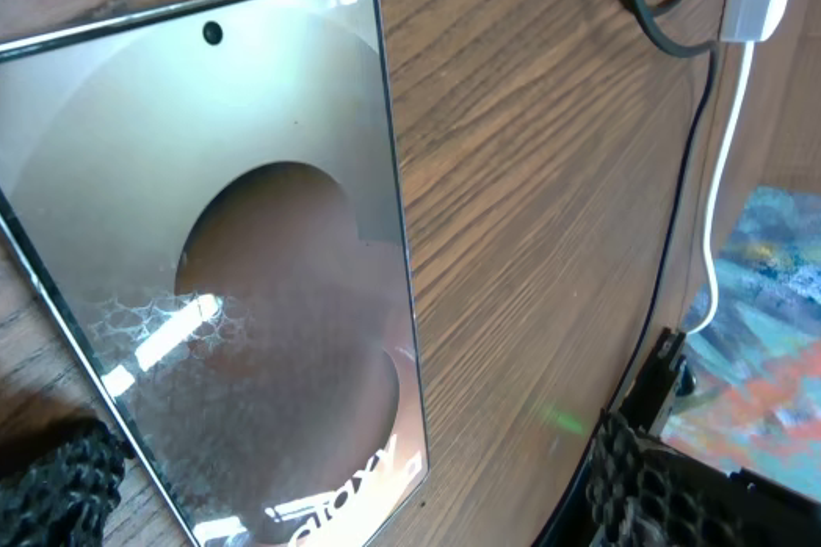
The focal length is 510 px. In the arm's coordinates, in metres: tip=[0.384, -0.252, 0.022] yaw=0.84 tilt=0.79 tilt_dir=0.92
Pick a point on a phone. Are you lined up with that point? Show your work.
Phone: at (169, 134)
Where the gripper would land if lowered vertically: (260, 379)
Gap right in the picture ≈ -0.014 m
Gap up in the picture ≈ 0.056 m
Picture right, in the arm's axes = (cos(yaw), sin(yaw)) = (cos(0.84), sin(0.84)) = (0.667, 0.745)
Picture up, in the arm's axes = (-sin(yaw), cos(yaw)) = (-0.745, 0.667)
Move = gap right * picture right + gap up * picture up = -0.014 * (0.667, 0.745) + 0.056 * (-0.745, 0.667) = (-0.051, 0.027) m
Target = tip + move = (0.384, -0.252) + (-0.051, 0.027) = (0.333, -0.225) m
Length of the move = sqrt((-0.051)^2 + 0.027^2) = 0.058 m
Lined up (within 0.02 m)? 0.058 >= 0.02, so no
